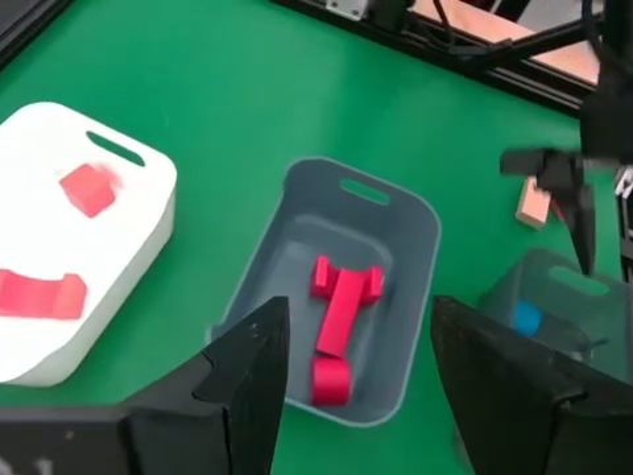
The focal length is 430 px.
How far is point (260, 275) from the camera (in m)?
0.385
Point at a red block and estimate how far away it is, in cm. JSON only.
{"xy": [19, 296], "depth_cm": 32.2}
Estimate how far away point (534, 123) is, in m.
0.576
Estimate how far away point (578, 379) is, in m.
0.062
